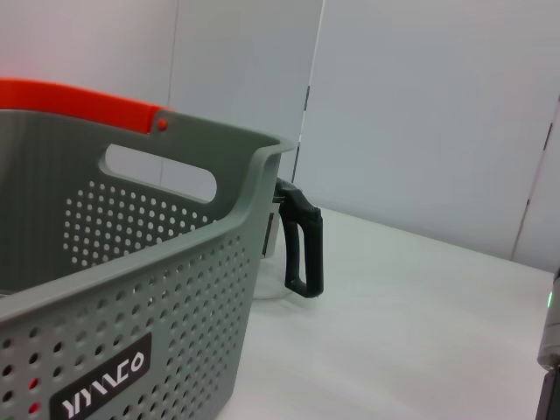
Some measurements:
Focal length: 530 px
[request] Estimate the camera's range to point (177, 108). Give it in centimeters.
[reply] 62.9 centimetres
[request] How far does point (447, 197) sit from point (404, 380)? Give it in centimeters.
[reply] 47.8 centimetres
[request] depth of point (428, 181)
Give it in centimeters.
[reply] 88.1 centimetres
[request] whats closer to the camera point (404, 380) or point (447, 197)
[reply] point (404, 380)
